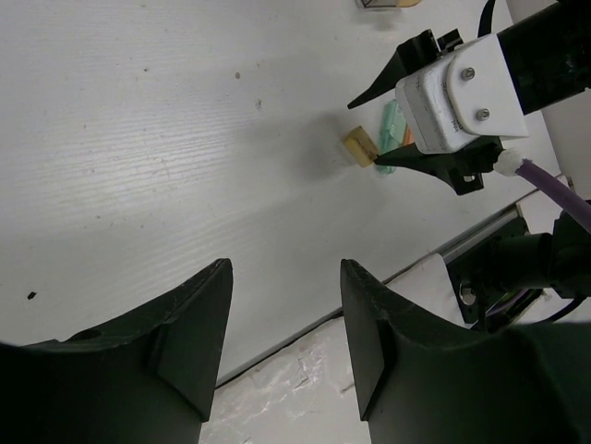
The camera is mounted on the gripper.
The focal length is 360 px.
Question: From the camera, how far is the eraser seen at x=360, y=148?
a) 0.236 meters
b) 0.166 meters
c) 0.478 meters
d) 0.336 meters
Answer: d)

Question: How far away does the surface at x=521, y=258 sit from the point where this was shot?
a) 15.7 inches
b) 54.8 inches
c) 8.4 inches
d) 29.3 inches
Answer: a)

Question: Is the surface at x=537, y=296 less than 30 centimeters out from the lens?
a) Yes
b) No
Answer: b)

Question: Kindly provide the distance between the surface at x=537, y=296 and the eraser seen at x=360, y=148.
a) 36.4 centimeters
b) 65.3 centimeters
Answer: a)

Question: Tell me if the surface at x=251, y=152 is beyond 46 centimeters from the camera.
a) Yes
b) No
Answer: b)

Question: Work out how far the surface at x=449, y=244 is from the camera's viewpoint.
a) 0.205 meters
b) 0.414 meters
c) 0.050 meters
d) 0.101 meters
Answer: b)

